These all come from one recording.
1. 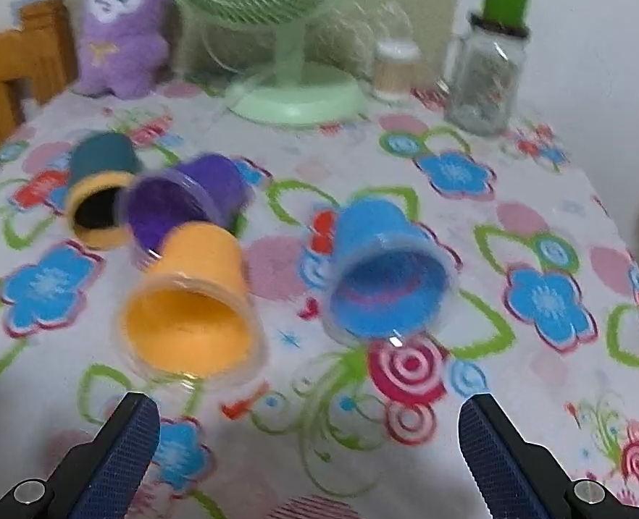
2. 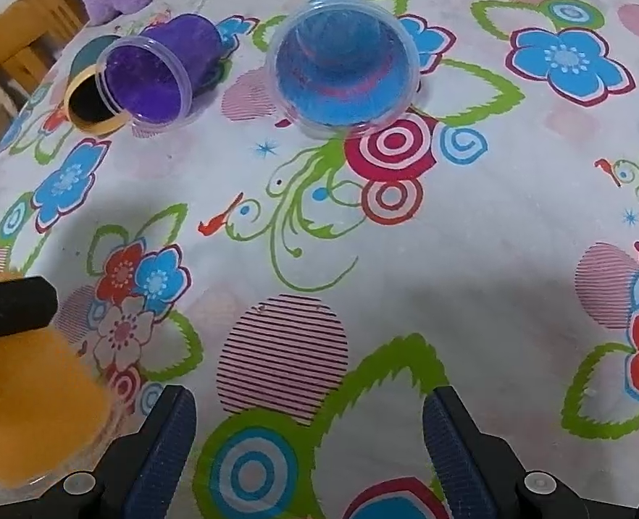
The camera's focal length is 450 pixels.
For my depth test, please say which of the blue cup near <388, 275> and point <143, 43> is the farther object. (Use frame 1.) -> Point <143, 43>, by depth.
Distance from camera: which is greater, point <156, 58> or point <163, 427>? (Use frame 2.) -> Probably point <156, 58>.
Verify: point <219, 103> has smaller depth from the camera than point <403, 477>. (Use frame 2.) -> nope
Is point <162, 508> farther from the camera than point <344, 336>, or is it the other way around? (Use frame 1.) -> I'd go with point <344, 336>.
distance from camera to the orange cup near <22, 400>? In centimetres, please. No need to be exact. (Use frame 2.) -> Around 13 cm.
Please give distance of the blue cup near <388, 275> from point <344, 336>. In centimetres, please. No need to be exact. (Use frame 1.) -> Just about 6 cm.
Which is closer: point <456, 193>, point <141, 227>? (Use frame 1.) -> Point <141, 227> is closest.
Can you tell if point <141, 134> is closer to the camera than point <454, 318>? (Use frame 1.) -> nope
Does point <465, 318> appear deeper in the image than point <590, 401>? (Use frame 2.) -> yep
